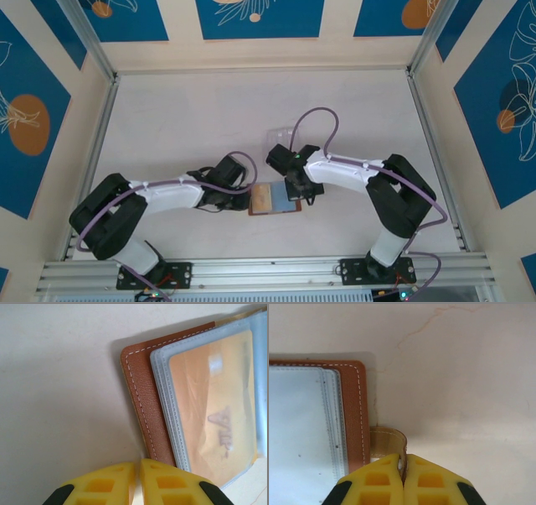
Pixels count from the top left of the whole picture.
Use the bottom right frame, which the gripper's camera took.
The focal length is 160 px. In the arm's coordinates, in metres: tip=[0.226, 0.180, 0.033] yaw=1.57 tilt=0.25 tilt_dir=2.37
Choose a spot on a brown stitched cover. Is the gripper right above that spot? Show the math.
Brown stitched cover: at (354, 413)
Spot straight below the gripper: (399, 449)
Error right in the picture ≈ -0.027 m
Error up in the picture ≈ 0.026 m
Picture right, in the arm's axes = (cos(yaw), sin(yaw)) = (cos(1.57), sin(1.57)) = (0.001, 1.000)
Picture up, in the arm's axes = (-sin(yaw), cos(yaw)) = (-1.000, 0.001)
Move = error right × picture right + error up × picture up = -0.027 × (0.001, 1.000) + 0.026 × (-1.000, 0.001) = (-0.026, -0.027) m
New position = tip + move = (0.226, 0.180) + (-0.026, -0.027) = (0.200, 0.153) m
Length of the move = √((-0.026)² + (-0.027)²) = 0.037 m
Lined up (within 0.02 m)? 0.037 ≥ 0.02, so no
